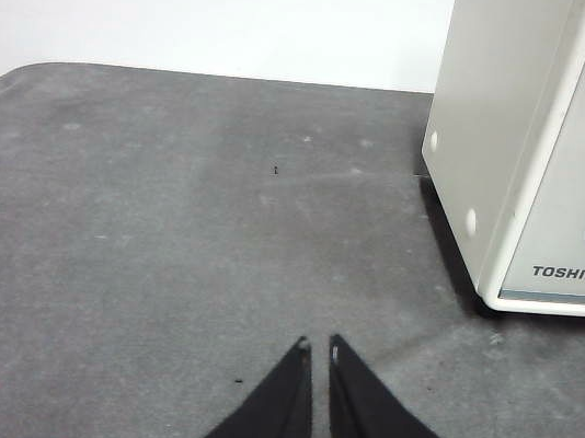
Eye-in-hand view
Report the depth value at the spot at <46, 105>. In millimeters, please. About 567 mm.
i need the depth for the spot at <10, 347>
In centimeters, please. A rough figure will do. About 27 cm.
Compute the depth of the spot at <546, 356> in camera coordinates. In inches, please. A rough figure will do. About 11 in.
